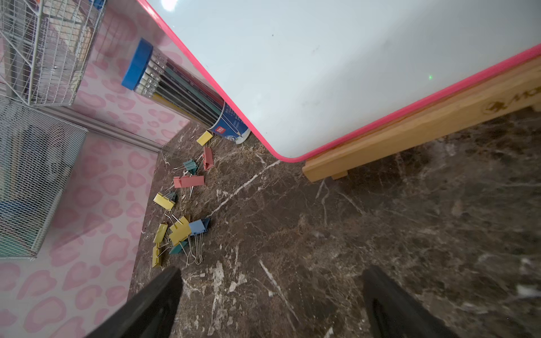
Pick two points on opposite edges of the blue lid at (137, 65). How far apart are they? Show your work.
True span ≈ 6.3 cm
Opposite edges: (128, 88), (148, 42)
Span in pixels = √((148 − 128)² + (88 − 42)²) = 50 px
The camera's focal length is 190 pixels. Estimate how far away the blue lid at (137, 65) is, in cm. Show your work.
Depth = focal length × true span / span in pixels = 190 × 6.3 / 50 = 23.9 cm
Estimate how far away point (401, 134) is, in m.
0.142
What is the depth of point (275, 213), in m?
0.278
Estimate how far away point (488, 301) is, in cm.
13.1
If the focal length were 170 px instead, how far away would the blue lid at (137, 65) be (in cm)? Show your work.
Depth = focal length × true span / span in pixels = 170 × 6.3 / 50 = 21.4 cm
